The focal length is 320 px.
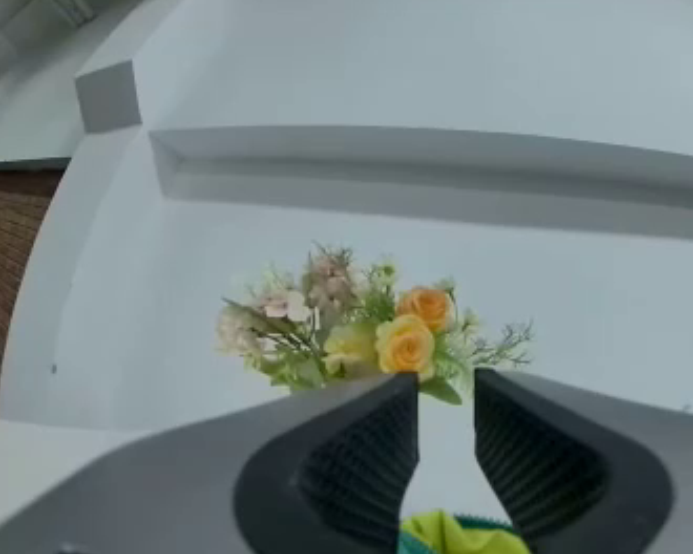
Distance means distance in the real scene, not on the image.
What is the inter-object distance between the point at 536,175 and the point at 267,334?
2.265 feet

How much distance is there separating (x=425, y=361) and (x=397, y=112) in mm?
611

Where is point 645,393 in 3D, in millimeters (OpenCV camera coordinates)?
(585, 277, 459)

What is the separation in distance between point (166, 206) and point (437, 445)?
1.031m

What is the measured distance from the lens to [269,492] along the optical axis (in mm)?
59

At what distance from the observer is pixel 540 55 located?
0.561 meters

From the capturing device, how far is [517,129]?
0.534 metres

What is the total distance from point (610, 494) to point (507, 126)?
0.675m

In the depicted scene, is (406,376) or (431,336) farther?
(431,336)

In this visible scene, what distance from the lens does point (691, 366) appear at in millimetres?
424

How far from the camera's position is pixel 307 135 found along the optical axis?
75.2 cm

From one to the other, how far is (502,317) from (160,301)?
913 mm

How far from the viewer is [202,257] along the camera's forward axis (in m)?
0.909

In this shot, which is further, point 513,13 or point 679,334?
point 513,13

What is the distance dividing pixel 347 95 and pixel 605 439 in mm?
807

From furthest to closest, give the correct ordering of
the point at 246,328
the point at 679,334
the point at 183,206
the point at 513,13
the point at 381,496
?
1. the point at 183,206
2. the point at 513,13
3. the point at 679,334
4. the point at 246,328
5. the point at 381,496

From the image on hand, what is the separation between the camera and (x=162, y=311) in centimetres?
91.4

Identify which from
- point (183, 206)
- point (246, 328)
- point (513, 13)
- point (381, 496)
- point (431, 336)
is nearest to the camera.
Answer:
point (381, 496)

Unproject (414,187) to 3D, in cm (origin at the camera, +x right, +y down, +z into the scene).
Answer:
(16.2, -21.9, 74.6)

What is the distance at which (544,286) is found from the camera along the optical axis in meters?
0.587

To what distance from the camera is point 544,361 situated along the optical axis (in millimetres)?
556

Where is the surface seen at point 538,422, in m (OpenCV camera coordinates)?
(0.048, 0.042, 0.073)

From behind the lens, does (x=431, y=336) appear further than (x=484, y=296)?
No
